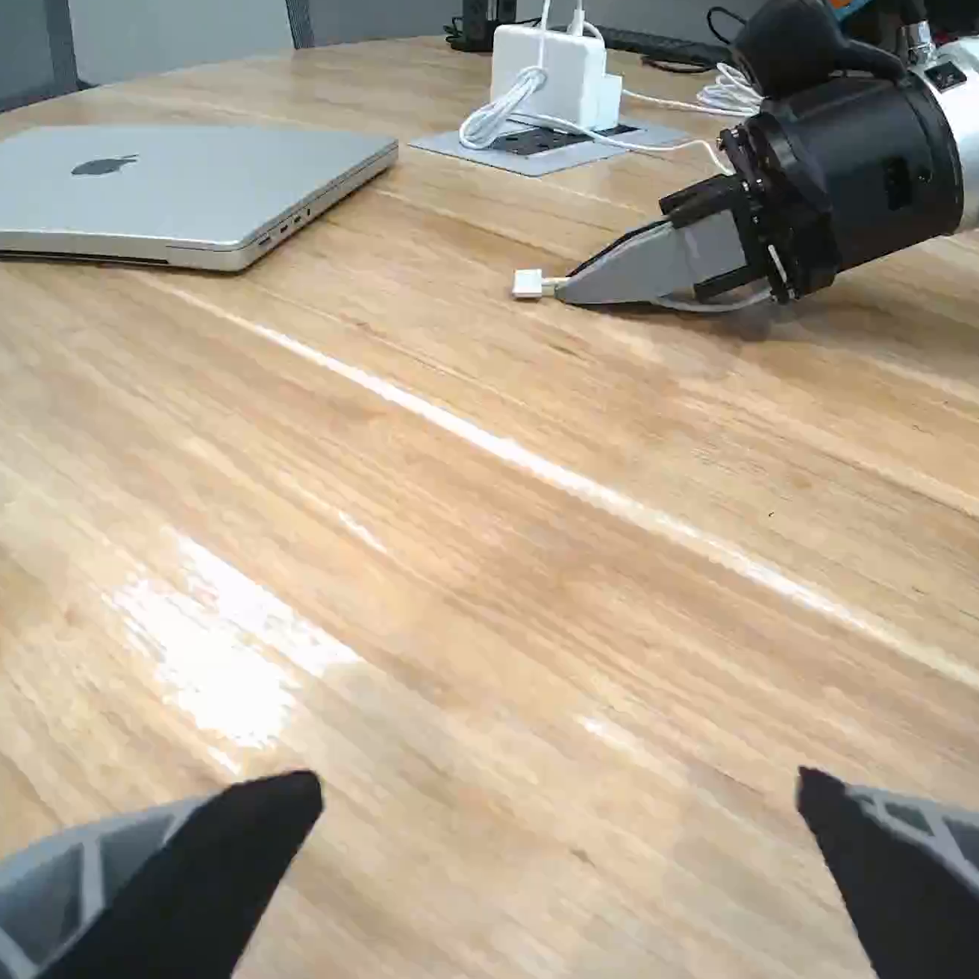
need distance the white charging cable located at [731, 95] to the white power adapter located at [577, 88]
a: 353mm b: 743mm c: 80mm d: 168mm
a
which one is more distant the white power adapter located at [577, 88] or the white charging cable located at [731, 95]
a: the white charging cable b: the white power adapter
a
